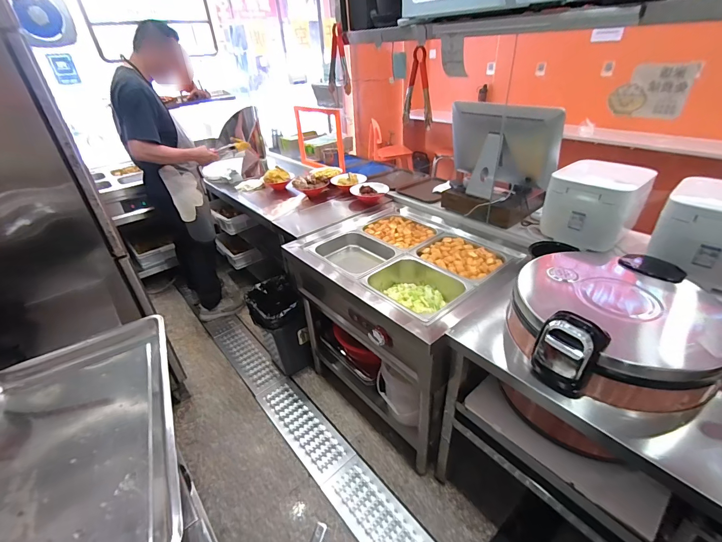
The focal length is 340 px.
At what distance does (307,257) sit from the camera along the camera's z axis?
1384mm

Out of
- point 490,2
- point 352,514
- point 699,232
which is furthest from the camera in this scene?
point 352,514

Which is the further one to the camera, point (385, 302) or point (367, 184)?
point (367, 184)

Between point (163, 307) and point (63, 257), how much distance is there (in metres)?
1.323

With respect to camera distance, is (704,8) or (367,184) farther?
(367,184)

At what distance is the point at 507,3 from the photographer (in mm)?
803

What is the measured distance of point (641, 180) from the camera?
1.246 m

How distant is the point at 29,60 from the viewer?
99.5 centimetres

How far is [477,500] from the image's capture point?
133.3 centimetres

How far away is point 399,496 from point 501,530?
1.266 feet

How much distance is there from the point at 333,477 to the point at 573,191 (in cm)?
145.5

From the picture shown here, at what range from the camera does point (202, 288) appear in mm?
2210

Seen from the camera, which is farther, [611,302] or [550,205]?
[550,205]

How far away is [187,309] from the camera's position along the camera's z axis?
249.0cm

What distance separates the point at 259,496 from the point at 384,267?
1057 millimetres

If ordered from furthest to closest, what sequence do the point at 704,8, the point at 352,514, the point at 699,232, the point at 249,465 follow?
1. the point at 249,465
2. the point at 352,514
3. the point at 699,232
4. the point at 704,8

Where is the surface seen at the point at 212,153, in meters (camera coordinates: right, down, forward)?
(-0.796, -0.630, 1.838)

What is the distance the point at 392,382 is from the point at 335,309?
36.0 centimetres

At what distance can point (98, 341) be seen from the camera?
3.084 feet

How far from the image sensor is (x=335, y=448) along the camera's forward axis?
1.539 meters

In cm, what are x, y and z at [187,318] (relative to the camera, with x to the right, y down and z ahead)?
(-121.2, 33.1, 239.7)

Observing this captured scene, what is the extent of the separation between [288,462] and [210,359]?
83.7 centimetres

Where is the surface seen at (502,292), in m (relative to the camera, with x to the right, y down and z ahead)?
(0.478, 0.071, 1.163)
